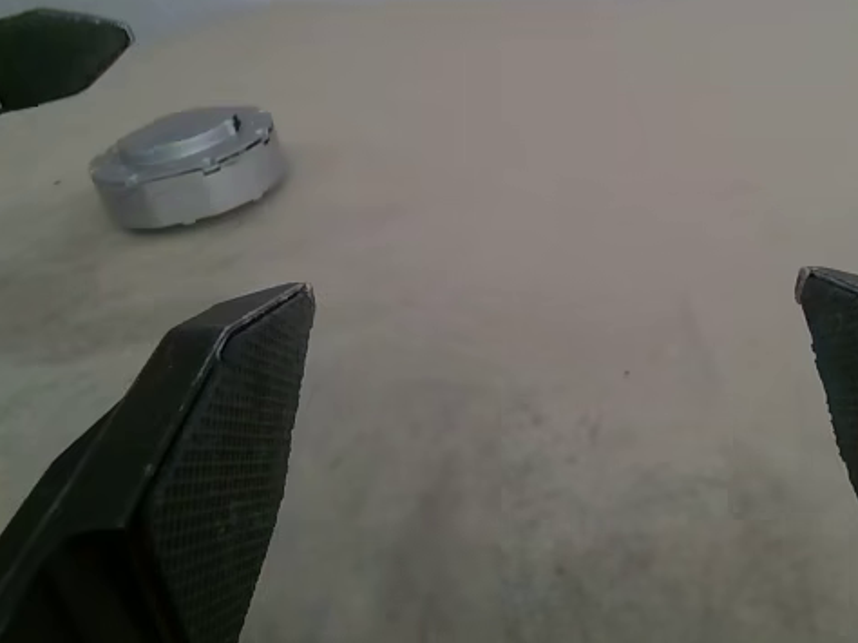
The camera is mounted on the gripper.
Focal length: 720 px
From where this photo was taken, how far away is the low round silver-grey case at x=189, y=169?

31.6 cm.

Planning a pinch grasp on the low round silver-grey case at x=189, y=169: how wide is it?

8.2 cm.

